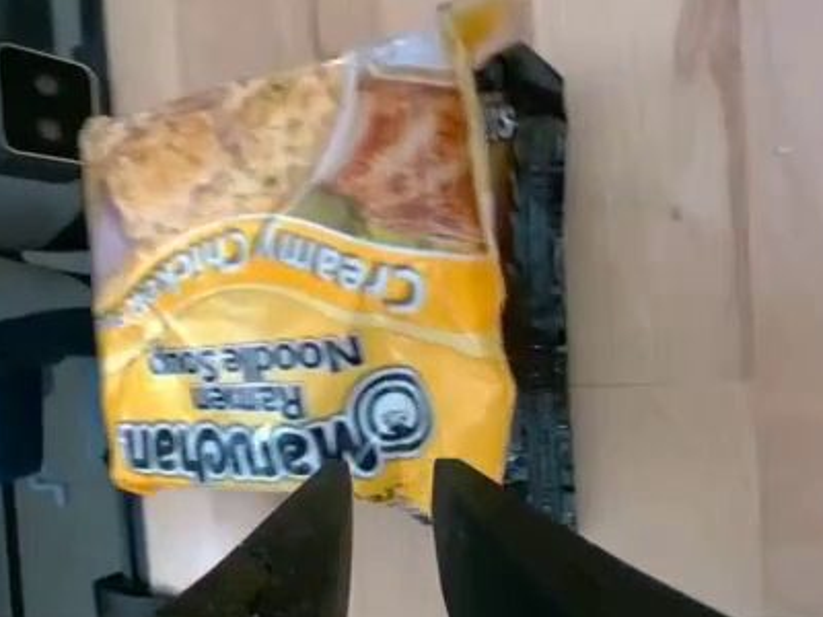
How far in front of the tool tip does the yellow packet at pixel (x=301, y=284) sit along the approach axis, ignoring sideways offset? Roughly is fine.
0.05 metres.
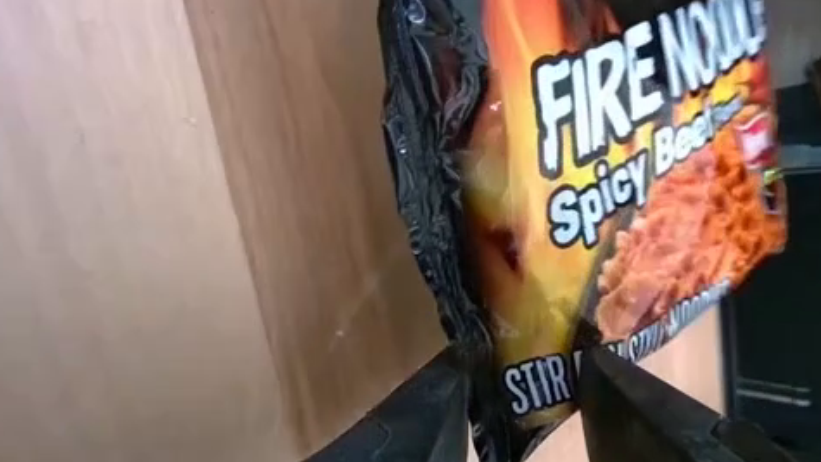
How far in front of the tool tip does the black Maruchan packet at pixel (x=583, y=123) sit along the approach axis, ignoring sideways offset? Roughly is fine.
0.01 metres.
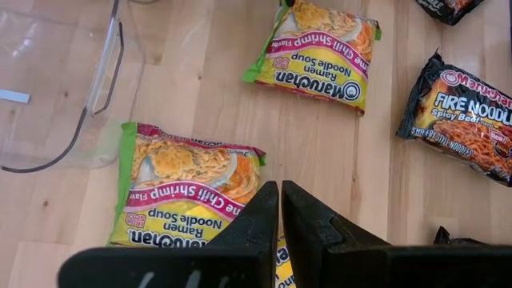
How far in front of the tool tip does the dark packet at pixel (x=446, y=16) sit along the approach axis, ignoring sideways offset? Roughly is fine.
0.27 metres.
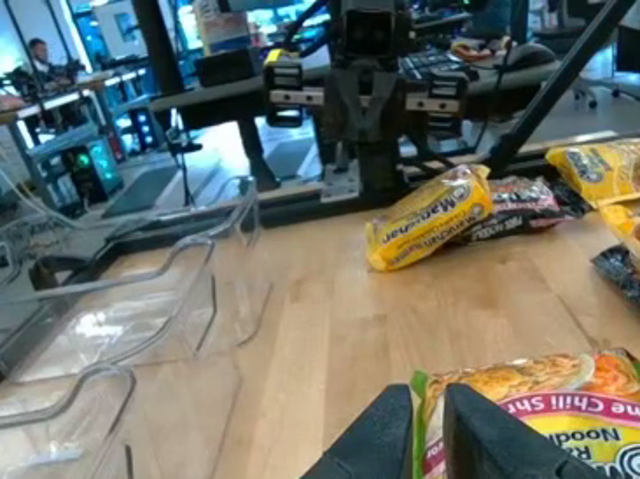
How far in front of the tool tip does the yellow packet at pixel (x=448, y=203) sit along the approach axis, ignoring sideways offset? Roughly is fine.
0.44 metres.
